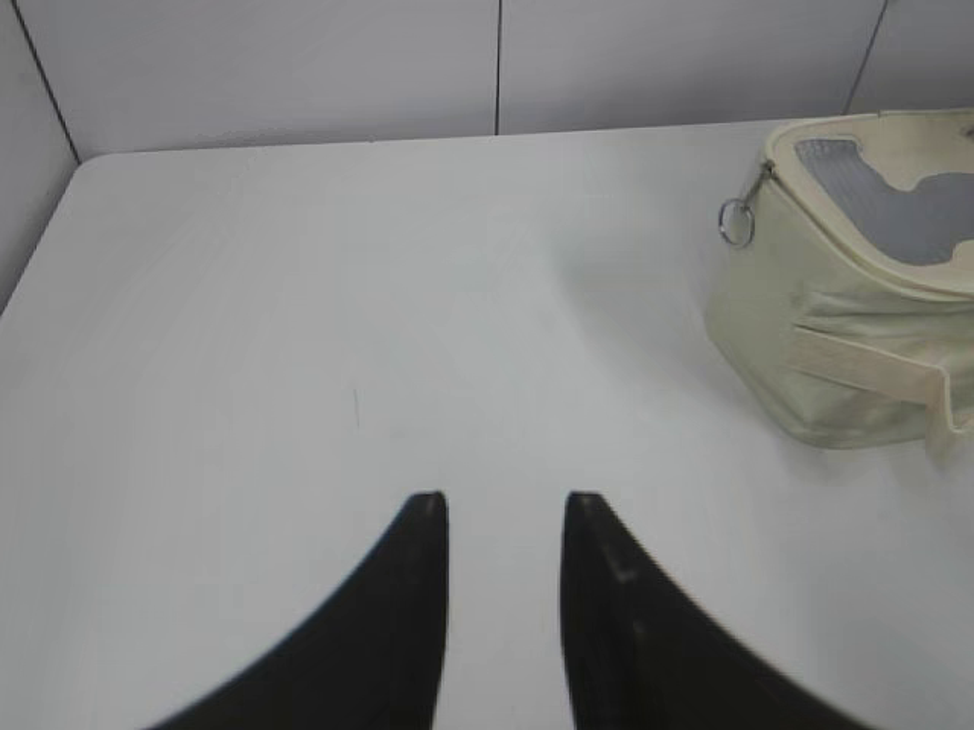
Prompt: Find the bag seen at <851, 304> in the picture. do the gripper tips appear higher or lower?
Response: lower

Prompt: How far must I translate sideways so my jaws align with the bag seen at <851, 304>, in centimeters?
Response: 17.3 cm right

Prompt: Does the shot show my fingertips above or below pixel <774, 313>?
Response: below

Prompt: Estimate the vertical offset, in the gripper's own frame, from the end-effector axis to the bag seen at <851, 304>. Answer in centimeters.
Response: 4.3 cm down

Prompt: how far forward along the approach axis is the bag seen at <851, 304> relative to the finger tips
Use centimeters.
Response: about 24.8 cm

